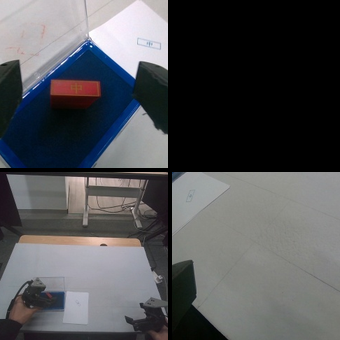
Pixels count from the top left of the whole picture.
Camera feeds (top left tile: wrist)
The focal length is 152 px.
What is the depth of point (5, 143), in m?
0.121
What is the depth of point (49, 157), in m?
0.120
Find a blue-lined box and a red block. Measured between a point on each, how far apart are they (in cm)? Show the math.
Blue-lined box: pixel (101, 139), depth ≈ 12.7 cm
Red block: pixel (75, 93), depth ≈ 10.0 cm
Difference in the image plane ≈ 4.7 cm
Depth difference = 12.7 − 10.0 = 2.7 cm
Straight-line distance = √(difference in the image plane² + depth difference²) = √(4.7² + 2.7²) = 5.4 cm
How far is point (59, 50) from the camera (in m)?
0.172
